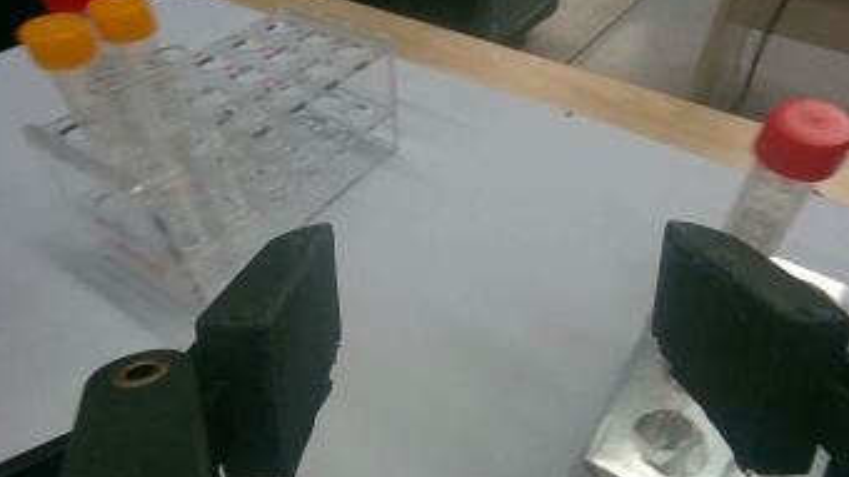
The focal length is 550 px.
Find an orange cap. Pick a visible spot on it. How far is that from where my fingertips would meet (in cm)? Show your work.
Where the fingertips would meet: pixel (502, 298), depth ≈ 11.2 cm
Orange cap: pixel (56, 38), depth ≈ 17.9 cm
Forward = object depth - fingertip depth = 17.9 - 11.2 = 6.7 cm
Right of the fingertips ≈ -14.3 cm
Down from the fingertips ≈ -8.3 cm
Straight-line distance = √(forward² + right² + down²) = √(6.7² + (-14.3)² + (-8.3)²) = 17.8 cm
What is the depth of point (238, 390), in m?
0.072
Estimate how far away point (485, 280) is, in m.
0.271
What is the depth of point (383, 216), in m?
0.301
